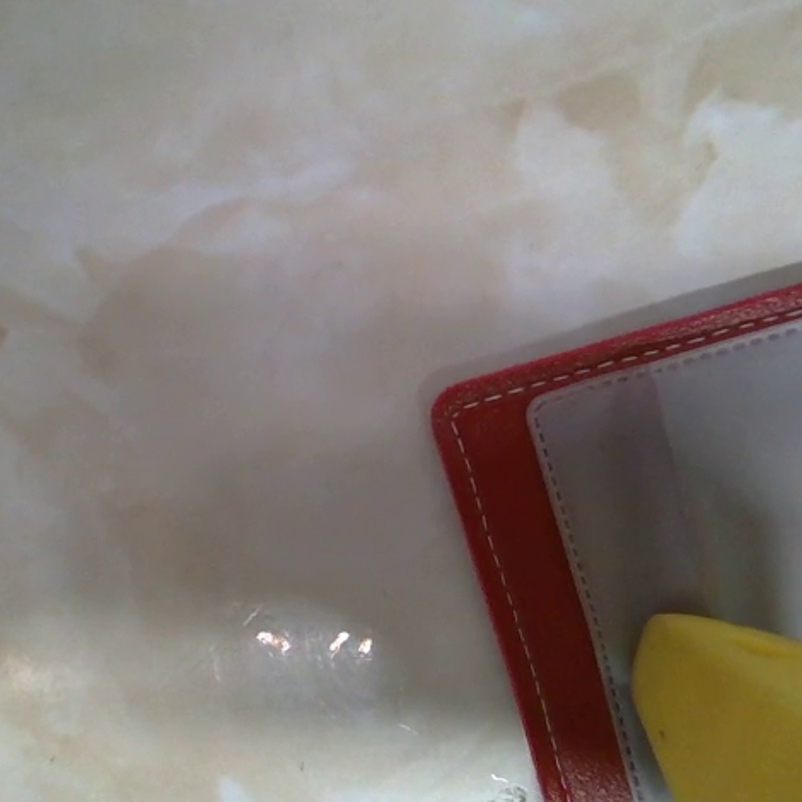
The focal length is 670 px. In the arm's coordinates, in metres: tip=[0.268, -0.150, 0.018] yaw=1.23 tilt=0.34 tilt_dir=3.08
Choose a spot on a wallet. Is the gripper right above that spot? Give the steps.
Wallet: pixel (664, 468)
Going straight down, the gripper lands at: (317, 613)
Offset right in the image ≈ 0.048 m
Offset up in the image ≈ 0.026 m
Image right, in the arm's axes = (cos(yaw), sin(yaw)) = (cos(1.23), sin(1.23)) = (0.334, 0.942)
Image up, in the arm's axes = (-sin(yaw), cos(yaw)) = (-0.942, 0.334)
Move = offset right · image right + offset up · image up = 0.048 · (0.334, 0.942) + 0.026 · (-0.942, 0.334) = (-0.008, 0.054) m
Target = tip + move = (0.268, -0.150) + (-0.008, 0.054) = (0.260, -0.096) m
Length of the move = √((-0.008)² + 0.054²) = 0.055 m
Lined up (within 0.02 m)? 0.055 ≥ 0.02, so no
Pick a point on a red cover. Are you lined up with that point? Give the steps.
Red cover: pixel (482, 430)
Going straight down, the gripper lands at: (317, 613)
Offset right in the image ≈ 0.023 m
Offset up in the image ≈ 0.030 m
Image right, in the arm's axes = (cos(yaw), sin(yaw)) = (cos(1.23), sin(1.23)) = (0.334, 0.942)
Image up, in the arm's axes = (-sin(yaw), cos(yaw)) = (-0.942, 0.334)
Move = offset right · image right + offset up · image up = 0.023 · (0.334, 0.942) + 0.030 · (-0.942, 0.334) = (-0.021, 0.032) m
Target = tip + move = (0.268, -0.150) + (-0.021, 0.032) = (0.247, -0.118) m
Length of the move = √((-0.021)² + 0.032²) = 0.038 m
Lined up (within 0.02 m)? 0.038 ≥ 0.02, so no
